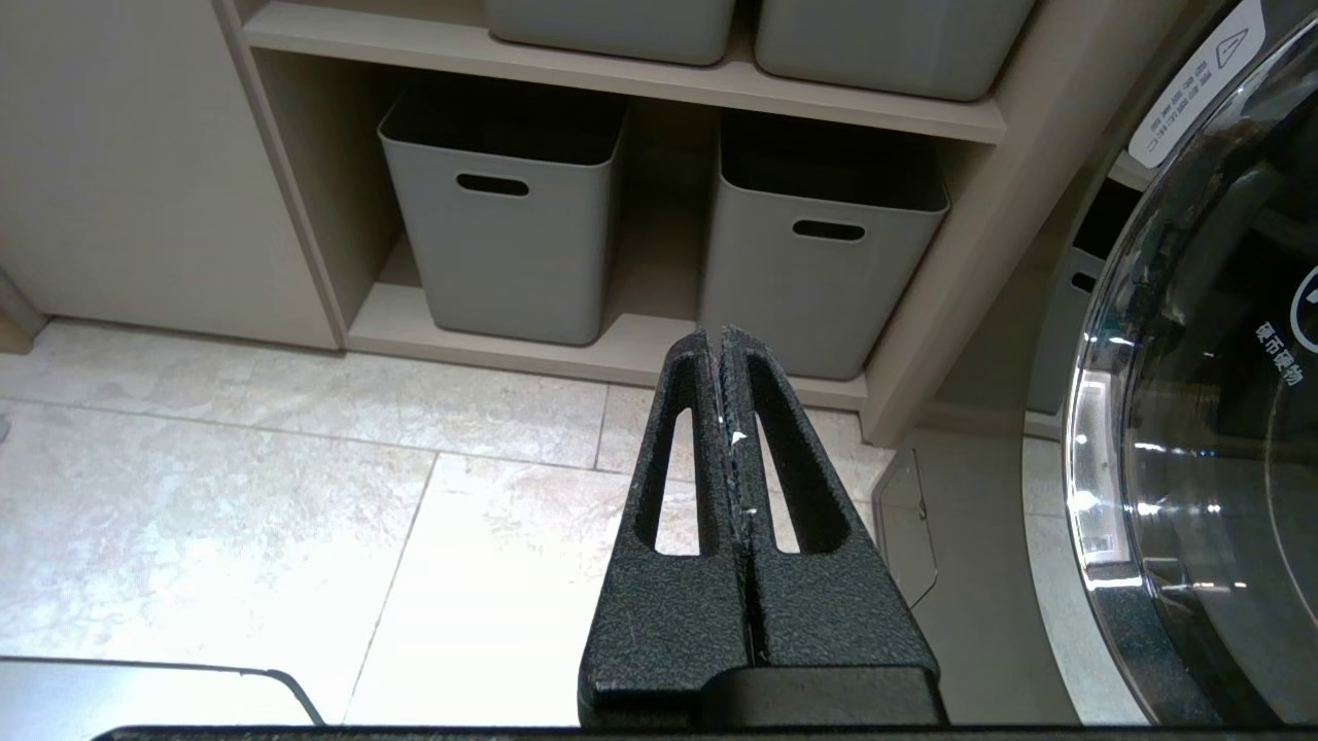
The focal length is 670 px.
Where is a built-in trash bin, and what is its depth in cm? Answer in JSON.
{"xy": [848, 166], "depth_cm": 91.7}
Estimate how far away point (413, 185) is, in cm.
73.3
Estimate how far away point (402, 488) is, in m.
0.800
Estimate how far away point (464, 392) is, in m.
0.907
